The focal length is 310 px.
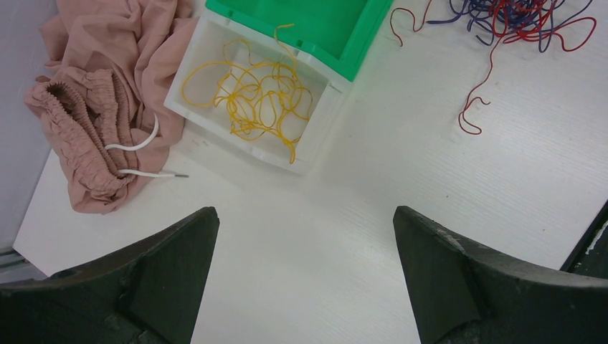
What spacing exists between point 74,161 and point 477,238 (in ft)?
1.652

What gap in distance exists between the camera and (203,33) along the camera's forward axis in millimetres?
348

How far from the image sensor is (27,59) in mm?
445

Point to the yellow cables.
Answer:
(259,100)

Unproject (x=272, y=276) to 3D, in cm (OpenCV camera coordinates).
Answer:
(-4.8, 13.8, 41.2)

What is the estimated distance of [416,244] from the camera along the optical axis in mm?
118

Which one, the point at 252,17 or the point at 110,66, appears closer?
the point at 252,17

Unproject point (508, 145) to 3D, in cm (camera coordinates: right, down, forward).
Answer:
(22.0, -3.1, 33.8)

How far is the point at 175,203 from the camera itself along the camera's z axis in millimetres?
449

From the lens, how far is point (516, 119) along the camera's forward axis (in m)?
0.336

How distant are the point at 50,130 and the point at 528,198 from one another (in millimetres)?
584

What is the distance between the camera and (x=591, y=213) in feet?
1.050

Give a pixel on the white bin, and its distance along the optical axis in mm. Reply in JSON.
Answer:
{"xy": [323, 122], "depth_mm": 353}

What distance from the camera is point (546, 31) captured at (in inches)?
12.80

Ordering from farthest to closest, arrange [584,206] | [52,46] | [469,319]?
[52,46] → [584,206] → [469,319]

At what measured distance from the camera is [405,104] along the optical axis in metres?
0.365

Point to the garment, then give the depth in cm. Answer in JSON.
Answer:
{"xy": [93, 107], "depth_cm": 41.5}

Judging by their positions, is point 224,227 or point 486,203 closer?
point 486,203

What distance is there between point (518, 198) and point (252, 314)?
35.8 centimetres

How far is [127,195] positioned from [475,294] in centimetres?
47.3
